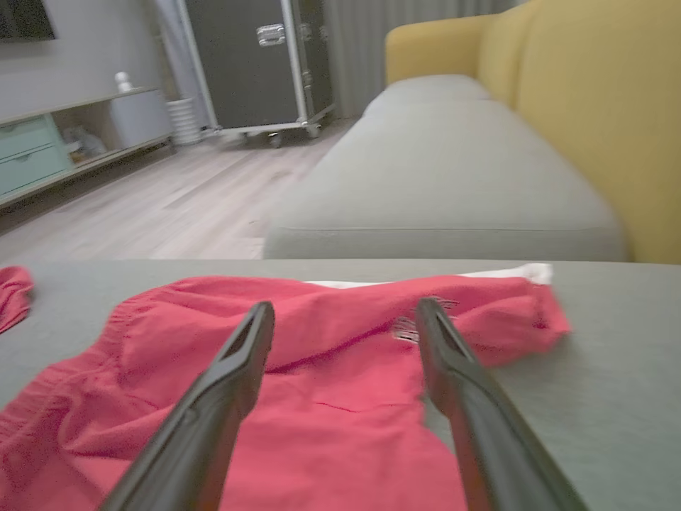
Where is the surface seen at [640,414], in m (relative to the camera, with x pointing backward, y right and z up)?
(-0.189, 0.172, -0.090)

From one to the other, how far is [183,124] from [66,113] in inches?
34.30

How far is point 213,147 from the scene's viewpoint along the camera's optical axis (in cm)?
292.4

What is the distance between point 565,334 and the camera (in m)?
0.249

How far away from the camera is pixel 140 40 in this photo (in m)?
2.934

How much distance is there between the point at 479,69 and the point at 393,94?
2.294 feet

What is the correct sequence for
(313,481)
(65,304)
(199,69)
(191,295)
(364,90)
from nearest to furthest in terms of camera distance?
(313,481) → (191,295) → (65,304) → (199,69) → (364,90)

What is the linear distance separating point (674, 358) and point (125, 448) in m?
0.339

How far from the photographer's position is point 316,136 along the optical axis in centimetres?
277.7

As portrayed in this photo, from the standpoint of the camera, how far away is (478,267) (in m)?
0.381

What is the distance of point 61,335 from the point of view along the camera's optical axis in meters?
0.303

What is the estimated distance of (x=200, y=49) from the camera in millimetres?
2373

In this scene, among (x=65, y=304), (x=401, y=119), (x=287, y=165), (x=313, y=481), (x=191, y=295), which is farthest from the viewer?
(x=287, y=165)

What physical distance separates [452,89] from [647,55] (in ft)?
4.330

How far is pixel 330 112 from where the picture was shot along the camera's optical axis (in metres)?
3.279

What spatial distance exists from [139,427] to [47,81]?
9.688ft

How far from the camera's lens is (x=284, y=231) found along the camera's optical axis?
0.585 m

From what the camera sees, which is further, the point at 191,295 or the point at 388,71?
the point at 388,71

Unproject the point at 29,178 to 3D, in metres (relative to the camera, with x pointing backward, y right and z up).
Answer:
(-1.825, -1.634, 0.406)

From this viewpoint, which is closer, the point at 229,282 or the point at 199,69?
the point at 229,282

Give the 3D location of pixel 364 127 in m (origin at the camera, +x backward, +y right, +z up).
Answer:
(-1.093, 0.072, 0.385)

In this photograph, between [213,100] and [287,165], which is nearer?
[287,165]

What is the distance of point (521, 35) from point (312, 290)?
4.747 feet
